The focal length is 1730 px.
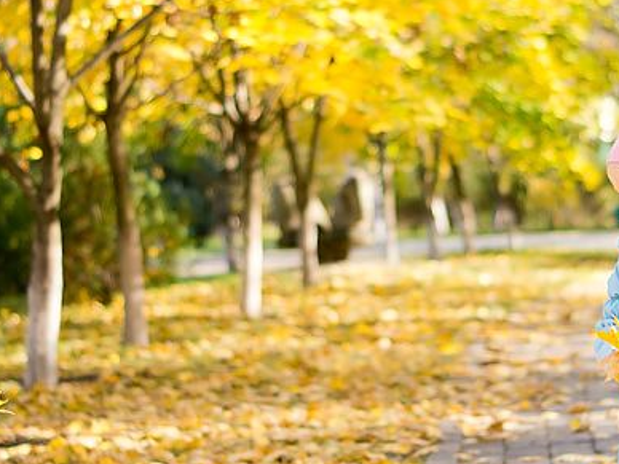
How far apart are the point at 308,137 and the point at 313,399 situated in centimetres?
1614

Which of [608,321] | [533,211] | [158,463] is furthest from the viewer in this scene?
[533,211]

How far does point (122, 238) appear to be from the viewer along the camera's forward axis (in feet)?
53.0

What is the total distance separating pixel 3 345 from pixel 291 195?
21.5m

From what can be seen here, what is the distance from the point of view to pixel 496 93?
61.3ft

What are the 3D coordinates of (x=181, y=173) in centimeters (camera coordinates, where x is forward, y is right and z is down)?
(4585, -337, -155)

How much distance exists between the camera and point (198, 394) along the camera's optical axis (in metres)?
12.4

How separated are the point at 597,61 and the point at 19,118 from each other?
228 inches

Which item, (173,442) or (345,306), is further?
(345,306)

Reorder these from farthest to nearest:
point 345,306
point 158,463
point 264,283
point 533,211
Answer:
point 533,211 → point 264,283 → point 345,306 → point 158,463

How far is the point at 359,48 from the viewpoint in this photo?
51.4 feet

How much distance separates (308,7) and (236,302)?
9332mm

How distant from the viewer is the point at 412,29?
18.0 m

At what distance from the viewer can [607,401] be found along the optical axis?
10.9 metres

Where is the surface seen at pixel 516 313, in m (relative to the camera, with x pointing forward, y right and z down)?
(18.51, 2.22, 0.88)

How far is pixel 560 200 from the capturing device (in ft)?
170

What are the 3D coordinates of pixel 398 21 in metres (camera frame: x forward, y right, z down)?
(14.55, 0.75, -1.77)

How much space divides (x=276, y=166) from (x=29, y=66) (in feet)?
79.9

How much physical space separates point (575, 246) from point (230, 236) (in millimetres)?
7981

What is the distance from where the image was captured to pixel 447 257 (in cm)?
3277

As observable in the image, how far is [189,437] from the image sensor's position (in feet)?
33.4

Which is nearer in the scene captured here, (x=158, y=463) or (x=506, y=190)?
(x=158, y=463)

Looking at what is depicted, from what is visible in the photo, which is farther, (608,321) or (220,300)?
(220,300)
